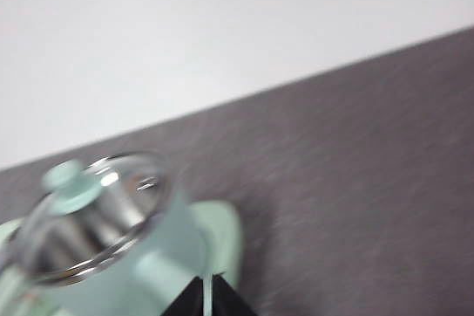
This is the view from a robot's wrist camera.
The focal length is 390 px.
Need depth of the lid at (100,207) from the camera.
Around 35.8 cm.

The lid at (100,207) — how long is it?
Roughly 15.0 cm at its longest.

